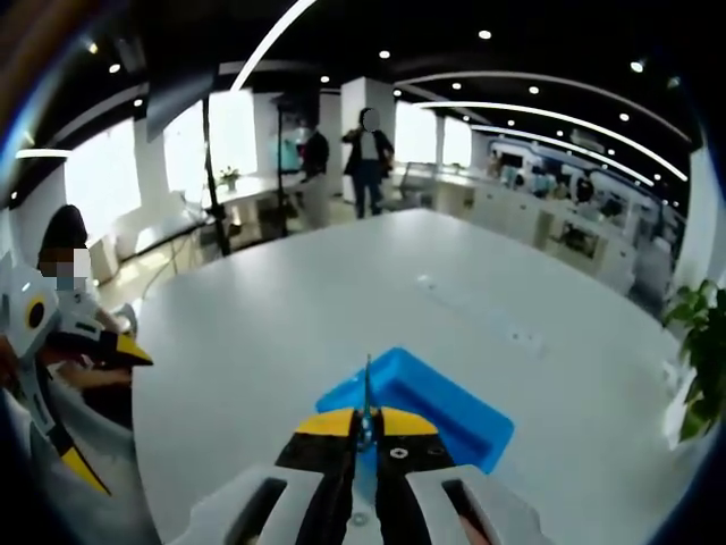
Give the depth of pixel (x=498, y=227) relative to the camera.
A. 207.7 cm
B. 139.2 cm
A
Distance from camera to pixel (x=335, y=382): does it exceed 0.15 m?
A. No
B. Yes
B
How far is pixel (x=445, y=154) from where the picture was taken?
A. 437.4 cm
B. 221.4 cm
A
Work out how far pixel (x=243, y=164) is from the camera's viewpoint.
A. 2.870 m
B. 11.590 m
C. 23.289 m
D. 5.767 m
A
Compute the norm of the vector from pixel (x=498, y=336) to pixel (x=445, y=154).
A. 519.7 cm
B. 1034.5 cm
A
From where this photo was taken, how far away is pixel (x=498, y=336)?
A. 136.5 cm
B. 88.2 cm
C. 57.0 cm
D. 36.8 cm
D
